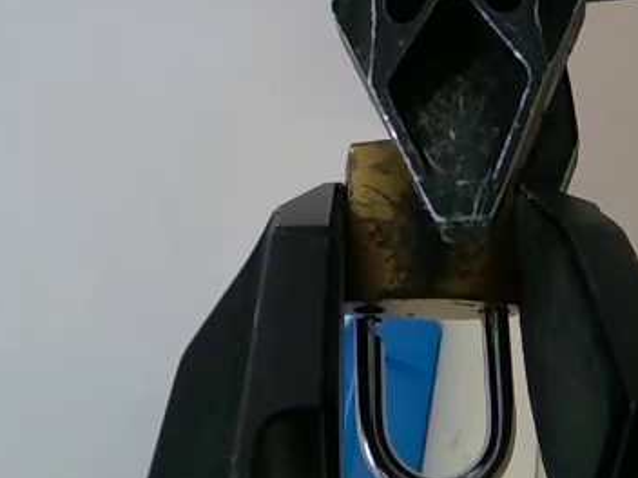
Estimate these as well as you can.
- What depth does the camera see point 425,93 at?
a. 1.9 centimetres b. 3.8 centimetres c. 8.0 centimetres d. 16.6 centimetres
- c.
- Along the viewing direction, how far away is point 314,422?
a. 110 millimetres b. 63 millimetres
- b.
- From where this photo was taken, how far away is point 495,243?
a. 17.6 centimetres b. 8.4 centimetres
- b.
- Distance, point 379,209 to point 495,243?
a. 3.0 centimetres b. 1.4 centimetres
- b.
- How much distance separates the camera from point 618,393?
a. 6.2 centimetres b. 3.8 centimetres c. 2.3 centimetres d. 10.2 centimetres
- a.
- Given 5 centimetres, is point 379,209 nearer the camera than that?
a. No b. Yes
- a.
